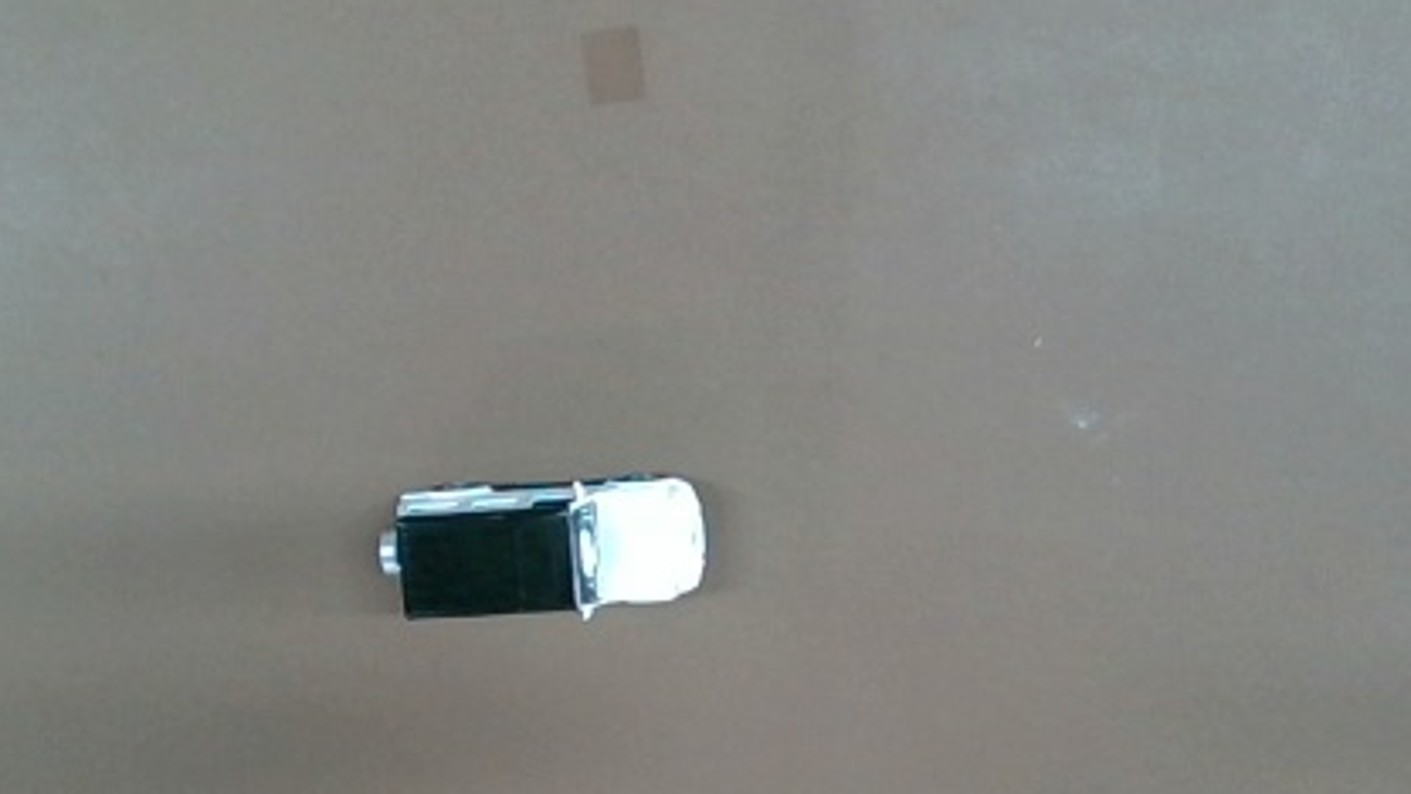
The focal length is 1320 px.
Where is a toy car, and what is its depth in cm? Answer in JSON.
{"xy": [615, 541], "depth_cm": 55.8}
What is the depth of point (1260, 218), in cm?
54.0
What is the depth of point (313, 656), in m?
0.589
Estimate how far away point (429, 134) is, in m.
0.549
